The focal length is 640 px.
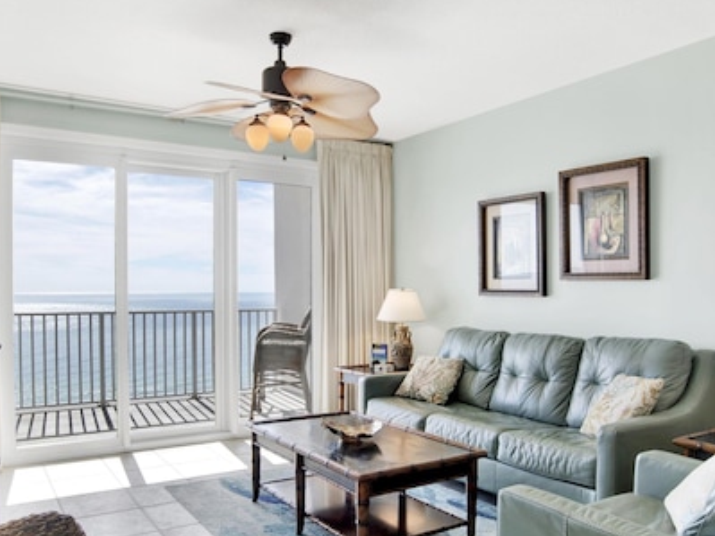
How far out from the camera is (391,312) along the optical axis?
16.9ft

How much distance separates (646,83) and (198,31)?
2586 millimetres

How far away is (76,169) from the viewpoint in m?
4.74

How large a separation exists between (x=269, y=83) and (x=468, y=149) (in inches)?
93.8

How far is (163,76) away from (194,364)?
8.43 ft

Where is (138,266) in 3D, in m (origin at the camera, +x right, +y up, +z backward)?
(-1.69, 0.01, -4.96)

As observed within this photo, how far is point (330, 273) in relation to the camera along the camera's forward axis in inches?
221

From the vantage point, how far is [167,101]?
184 inches

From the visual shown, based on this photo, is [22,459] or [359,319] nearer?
[22,459]

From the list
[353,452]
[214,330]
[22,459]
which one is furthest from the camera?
[214,330]

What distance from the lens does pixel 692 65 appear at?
3.67 meters

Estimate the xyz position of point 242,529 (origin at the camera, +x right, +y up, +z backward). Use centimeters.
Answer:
(-59, -135, -324)

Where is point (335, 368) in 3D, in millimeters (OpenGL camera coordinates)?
(-186, -862, -5478)

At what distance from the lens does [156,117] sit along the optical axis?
16.3 feet

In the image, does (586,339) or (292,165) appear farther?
(292,165)

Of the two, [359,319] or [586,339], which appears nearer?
[586,339]

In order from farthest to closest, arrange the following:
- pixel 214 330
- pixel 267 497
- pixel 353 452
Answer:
pixel 214 330 → pixel 267 497 → pixel 353 452

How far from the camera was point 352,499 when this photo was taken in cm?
334

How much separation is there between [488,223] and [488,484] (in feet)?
6.76

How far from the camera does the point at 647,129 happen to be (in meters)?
3.90

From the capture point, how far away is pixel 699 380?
3.45m

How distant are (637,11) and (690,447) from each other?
2.07 metres

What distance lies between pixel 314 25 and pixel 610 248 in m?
2.24
